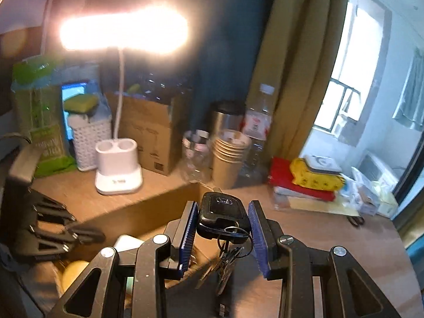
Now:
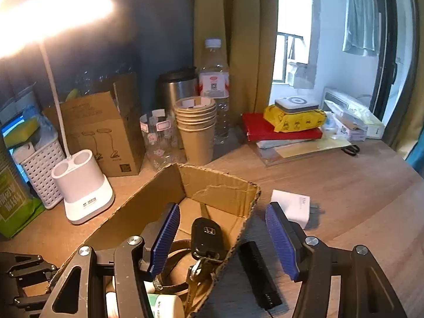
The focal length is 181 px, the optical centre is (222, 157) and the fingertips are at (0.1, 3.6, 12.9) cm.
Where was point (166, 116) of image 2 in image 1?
[207, 138]
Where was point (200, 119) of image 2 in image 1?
[233, 153]
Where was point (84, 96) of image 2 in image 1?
[144, 96]
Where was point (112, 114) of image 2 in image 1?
[163, 121]
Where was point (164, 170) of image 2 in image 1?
[189, 184]
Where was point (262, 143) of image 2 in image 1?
[278, 189]
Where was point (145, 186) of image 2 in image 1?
[169, 191]
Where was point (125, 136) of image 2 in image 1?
[168, 142]
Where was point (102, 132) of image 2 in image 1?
[150, 131]
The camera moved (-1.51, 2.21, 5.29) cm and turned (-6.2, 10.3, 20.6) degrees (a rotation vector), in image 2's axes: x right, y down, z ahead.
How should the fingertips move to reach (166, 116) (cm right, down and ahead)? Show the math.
Same point in image 1: (207, 138)
Lens distortion: too large to triangulate
Depth ≈ 31.9 cm
Right of the camera ≈ -10.5 cm
Down from the camera ≈ -7.6 cm
From the fingertips = (right, down, depth) − fingertips = (-10.5, -7.6, 31.9) − (0.1, 3.6, 12.9) = (-10.6, -11.2, 19.0) cm
Would closing now pinch that exact spot? no
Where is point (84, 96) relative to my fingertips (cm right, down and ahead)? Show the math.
Same point in image 1: (144, 96)
Lens distortion: too large to triangulate
Depth ≈ 19.8 cm
Right of the camera ≈ -20.5 cm
Down from the camera ≈ -9.0 cm
From the fingertips = (right, down, depth) − fingertips = (-20.5, -9.0, 19.8) − (0.1, 3.6, 12.9) = (-20.6, -12.6, 6.9) cm
Would closing now pinch that exact spot? no
